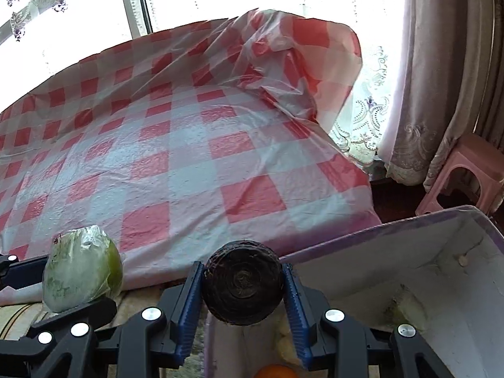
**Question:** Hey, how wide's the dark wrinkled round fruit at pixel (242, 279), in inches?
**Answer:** About 1.4 inches across.

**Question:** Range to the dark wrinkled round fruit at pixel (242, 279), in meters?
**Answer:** The camera is 0.105 meters from the dark wrinkled round fruit at pixel (242, 279).

